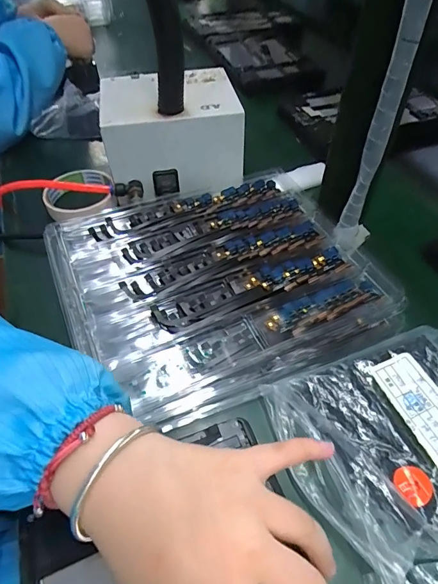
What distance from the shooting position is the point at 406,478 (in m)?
0.27

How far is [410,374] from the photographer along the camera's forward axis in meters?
0.31

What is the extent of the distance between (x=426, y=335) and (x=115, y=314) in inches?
10.79

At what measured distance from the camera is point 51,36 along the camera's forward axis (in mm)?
651

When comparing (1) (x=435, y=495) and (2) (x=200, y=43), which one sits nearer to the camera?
(1) (x=435, y=495)

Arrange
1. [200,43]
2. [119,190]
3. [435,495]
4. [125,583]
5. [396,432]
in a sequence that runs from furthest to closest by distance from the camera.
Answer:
[200,43] → [119,190] → [396,432] → [435,495] → [125,583]

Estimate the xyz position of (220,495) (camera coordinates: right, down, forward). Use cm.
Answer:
(0.1, 9.5, 18.3)

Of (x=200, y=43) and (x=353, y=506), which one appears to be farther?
(x=200, y=43)

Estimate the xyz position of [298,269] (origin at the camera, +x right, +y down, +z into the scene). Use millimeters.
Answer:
(73, -21, 363)

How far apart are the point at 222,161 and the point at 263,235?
151 mm

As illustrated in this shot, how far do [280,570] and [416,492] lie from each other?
138 millimetres

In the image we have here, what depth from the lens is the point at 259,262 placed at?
36.7 centimetres

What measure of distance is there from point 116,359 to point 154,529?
155 millimetres

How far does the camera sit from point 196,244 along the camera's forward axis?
37.6cm

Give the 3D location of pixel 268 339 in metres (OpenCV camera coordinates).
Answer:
(0.041, 0.039, 0.323)

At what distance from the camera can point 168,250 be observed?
1.224ft

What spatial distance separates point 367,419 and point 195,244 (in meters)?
0.21

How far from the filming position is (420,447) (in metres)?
0.28

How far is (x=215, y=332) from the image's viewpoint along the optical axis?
0.32 meters

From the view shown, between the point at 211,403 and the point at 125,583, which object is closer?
the point at 125,583

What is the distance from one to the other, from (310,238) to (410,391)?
0.544 ft

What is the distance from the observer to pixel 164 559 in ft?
0.57

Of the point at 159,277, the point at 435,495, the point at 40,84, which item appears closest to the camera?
the point at 435,495
